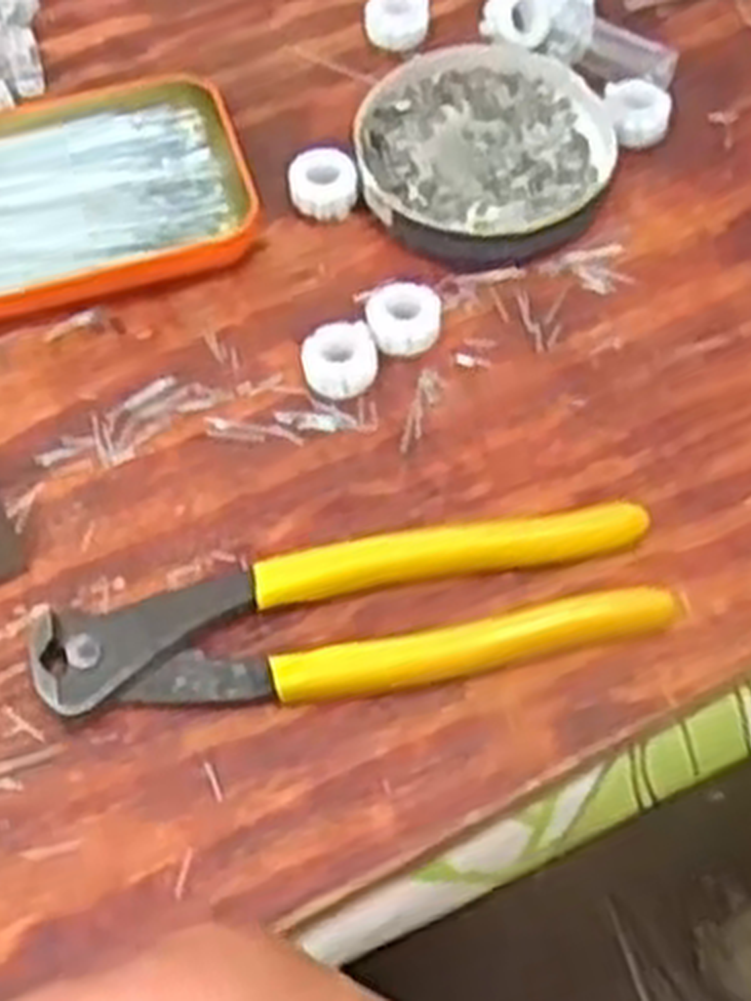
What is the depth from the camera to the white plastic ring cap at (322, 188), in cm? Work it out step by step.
Edge pixels: (322, 146), (322, 221)
Real size parallel to the image plane ≈ 2.4 cm
Apparent size = 221 - 146 = 75 px
Focal length ≈ 1480 px
Distance = focal length · real size / apparent size = 1480 · 2.4 / 75 = 47.4 cm
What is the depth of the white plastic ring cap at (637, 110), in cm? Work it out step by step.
Edge pixels: (637, 78), (637, 150)
Real size parallel to the image plane ≈ 2.4 cm
Apparent size = 150 - 78 = 72 px
Distance = focal length · real size / apparent size = 1480 · 2.4 / 72 = 49.3 cm
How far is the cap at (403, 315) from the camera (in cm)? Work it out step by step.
Edge pixels: (364, 319), (443, 319)
Real size parallel to the image plane ≈ 2.4 cm
Apparent size = 443 - 364 = 79 px
Distance = focal length · real size / apparent size = 1480 · 2.4 / 79 = 45.0 cm
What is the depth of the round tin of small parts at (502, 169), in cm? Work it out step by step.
Edge pixels: (353, 153), (619, 153)
Real size parallel to the image plane ≈ 8.7 cm
Apparent size = 619 - 353 = 266 px
Distance = focal length · real size / apparent size = 1480 · 8.7 / 266 = 48.4 cm
